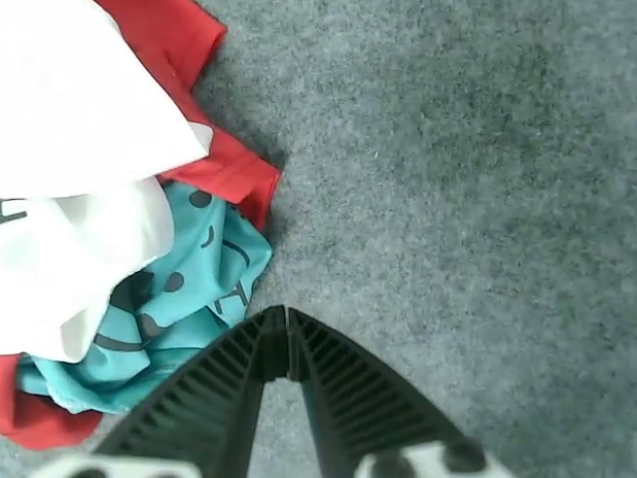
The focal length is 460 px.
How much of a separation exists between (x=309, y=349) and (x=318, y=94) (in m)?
0.15

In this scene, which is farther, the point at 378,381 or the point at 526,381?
the point at 526,381

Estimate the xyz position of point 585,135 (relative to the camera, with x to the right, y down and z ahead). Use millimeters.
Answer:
(128, -50, 225)

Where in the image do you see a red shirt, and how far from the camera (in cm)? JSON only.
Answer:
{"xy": [223, 171], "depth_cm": 19.8}

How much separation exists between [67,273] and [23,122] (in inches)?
2.40

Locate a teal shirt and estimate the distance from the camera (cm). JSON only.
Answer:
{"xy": [181, 310], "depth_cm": 19.4}

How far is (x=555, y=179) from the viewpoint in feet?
0.75

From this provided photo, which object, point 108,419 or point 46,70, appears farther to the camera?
point 108,419

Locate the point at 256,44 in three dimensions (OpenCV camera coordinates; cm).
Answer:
(-3.1, -9.6, 23.0)

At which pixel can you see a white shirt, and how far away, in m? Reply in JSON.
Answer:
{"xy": [69, 176], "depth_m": 0.181}

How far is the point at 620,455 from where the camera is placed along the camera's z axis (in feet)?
0.80

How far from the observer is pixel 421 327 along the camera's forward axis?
0.796 ft

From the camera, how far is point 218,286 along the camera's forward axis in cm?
19.3

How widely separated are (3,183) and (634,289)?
0.29 metres

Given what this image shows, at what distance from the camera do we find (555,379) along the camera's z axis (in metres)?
0.24

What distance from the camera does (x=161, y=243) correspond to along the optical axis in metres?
0.18

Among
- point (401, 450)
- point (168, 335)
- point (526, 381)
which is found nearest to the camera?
point (401, 450)

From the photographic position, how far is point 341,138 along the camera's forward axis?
0.23 metres

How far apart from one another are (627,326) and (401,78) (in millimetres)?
167

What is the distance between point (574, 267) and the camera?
0.765 feet
